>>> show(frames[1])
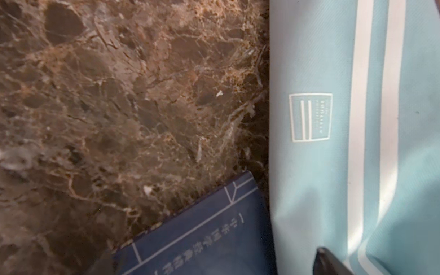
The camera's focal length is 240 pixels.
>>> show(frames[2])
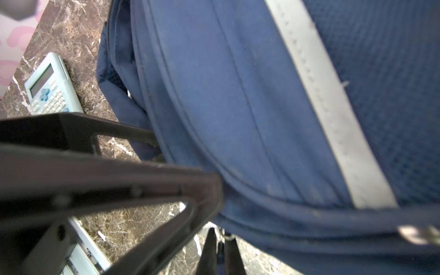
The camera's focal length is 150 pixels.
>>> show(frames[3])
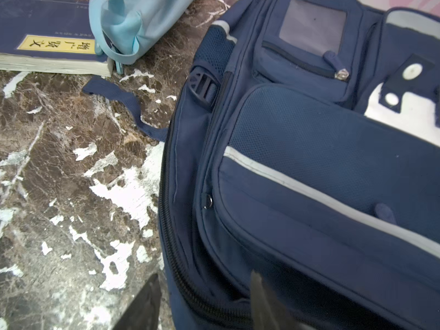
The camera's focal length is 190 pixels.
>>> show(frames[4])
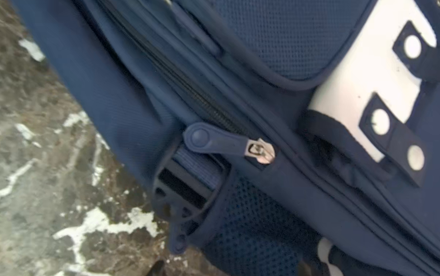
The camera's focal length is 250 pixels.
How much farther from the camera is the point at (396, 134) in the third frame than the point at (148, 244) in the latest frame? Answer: 4.6cm.
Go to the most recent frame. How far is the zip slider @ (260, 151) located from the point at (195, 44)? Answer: 5.6cm.
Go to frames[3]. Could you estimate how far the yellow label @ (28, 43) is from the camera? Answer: 21.0cm.
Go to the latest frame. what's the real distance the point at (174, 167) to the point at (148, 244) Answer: 6.4cm.
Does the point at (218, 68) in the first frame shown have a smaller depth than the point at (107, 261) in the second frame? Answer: Yes.
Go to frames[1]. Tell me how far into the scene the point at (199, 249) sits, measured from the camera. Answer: 11.7cm.
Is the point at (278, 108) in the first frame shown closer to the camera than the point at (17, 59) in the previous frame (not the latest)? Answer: Yes.
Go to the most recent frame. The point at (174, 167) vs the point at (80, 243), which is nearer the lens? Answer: The point at (174, 167).
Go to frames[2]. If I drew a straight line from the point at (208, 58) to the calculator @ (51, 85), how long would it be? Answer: 30.6cm.
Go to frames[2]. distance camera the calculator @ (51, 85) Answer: 23.7cm.
